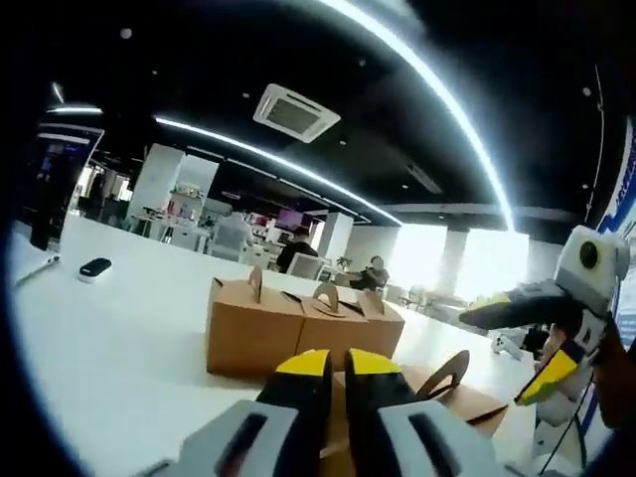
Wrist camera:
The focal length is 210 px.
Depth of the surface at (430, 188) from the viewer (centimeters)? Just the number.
346.0
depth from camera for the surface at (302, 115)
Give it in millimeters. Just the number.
2049
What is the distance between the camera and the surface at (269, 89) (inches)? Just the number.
64.4
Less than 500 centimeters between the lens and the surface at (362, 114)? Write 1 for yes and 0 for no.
1
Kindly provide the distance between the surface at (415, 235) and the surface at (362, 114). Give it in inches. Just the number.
137.0
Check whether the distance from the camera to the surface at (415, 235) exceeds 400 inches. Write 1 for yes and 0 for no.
0
